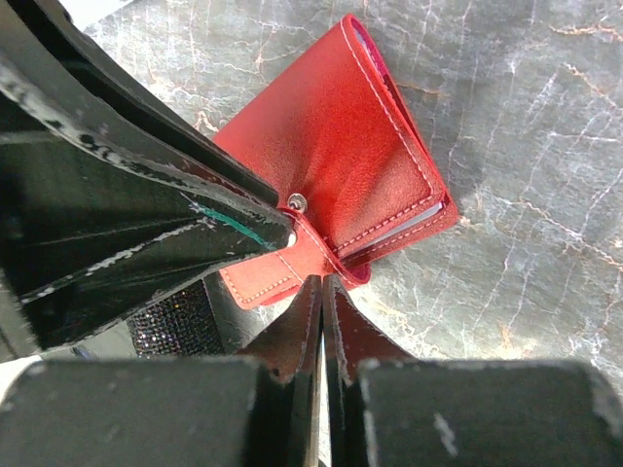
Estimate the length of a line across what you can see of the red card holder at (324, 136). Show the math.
Actual size ≈ 8.3 cm
Opposite edges: (264, 91), (360, 284)
Apparent size = √((360 − 264)² + (284 − 91)²) = 216 px
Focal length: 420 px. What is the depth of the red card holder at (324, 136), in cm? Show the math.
Depth = focal length × actual size ÷ apparent size = 420 × 8.3 ÷ 216 = 16.1 cm
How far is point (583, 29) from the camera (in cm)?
11.8
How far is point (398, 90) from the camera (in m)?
0.149
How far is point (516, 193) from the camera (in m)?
0.137
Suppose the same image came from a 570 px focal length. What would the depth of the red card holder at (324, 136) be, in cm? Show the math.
Depth = focal length × actual size ÷ apparent size = 570 × 8.3 ÷ 216 = 21.9 cm
